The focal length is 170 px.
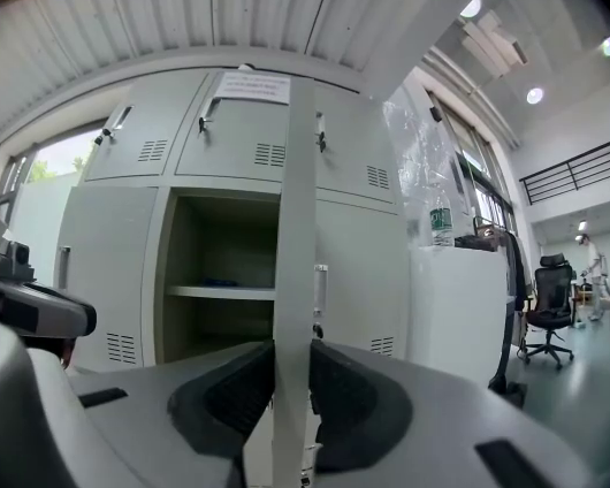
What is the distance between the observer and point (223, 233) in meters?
0.683

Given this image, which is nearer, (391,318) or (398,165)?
(391,318)

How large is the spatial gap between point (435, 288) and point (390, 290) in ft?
0.393

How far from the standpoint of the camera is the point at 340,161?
42.9 centimetres

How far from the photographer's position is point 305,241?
0.106 m

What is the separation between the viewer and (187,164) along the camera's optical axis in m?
0.324

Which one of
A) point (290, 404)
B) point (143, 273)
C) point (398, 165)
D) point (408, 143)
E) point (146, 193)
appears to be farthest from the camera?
point (408, 143)

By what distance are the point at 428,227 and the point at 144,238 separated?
738 millimetres

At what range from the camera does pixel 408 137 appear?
57.9 centimetres

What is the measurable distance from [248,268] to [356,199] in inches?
19.54

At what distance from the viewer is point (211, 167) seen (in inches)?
13.27

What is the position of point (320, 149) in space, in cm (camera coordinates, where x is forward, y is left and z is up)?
(40.5, -4.0, 23.5)

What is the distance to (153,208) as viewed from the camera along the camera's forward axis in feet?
0.939

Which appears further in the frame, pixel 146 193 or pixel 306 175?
pixel 146 193

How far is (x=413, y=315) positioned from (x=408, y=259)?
0.495ft

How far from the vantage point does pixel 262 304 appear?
0.680 meters

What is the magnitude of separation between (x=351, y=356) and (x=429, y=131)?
3.381 feet

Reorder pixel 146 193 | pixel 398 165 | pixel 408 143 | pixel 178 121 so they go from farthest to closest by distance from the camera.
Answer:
pixel 408 143 > pixel 398 165 > pixel 178 121 > pixel 146 193

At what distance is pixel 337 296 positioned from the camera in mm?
353

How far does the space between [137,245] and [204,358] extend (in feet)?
1.157

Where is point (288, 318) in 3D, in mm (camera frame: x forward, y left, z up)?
(98, 10, -44)

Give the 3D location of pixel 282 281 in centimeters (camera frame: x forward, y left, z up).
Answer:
(10.1, 1.3, -2.2)

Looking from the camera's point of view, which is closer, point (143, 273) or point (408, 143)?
point (143, 273)
